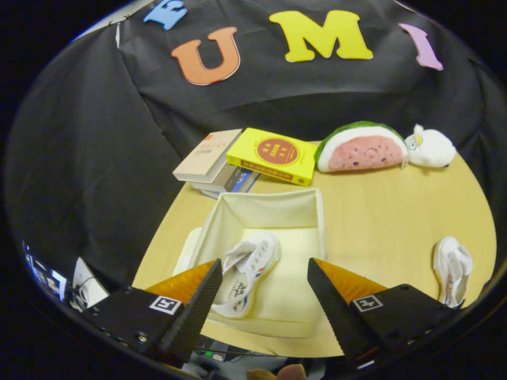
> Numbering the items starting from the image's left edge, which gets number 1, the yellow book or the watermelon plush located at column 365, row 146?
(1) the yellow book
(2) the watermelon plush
1
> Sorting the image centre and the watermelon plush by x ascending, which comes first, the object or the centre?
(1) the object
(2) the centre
2
